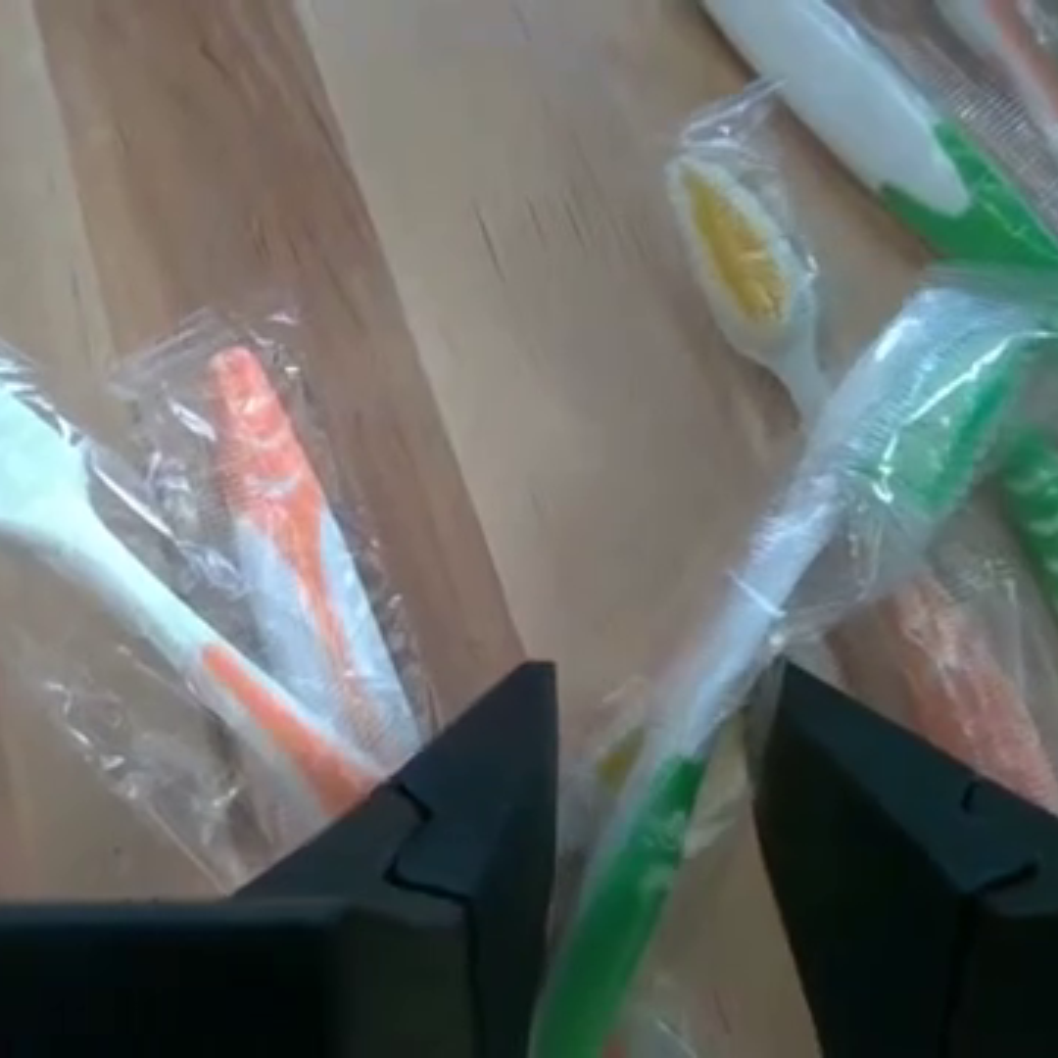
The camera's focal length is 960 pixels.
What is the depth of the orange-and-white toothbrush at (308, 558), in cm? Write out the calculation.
Actual size ≈ 1.4 cm
Endpoints: (247, 583), (345, 544)
Size in the image = √((345 − 247)² + (583 − 544)²) = 105 px
Distance = focal length × actual size ÷ size in the image = 960 × 1.4 ÷ 105 = 12.8 cm
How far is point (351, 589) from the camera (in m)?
0.129
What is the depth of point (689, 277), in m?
0.140
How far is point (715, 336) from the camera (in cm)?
13.7
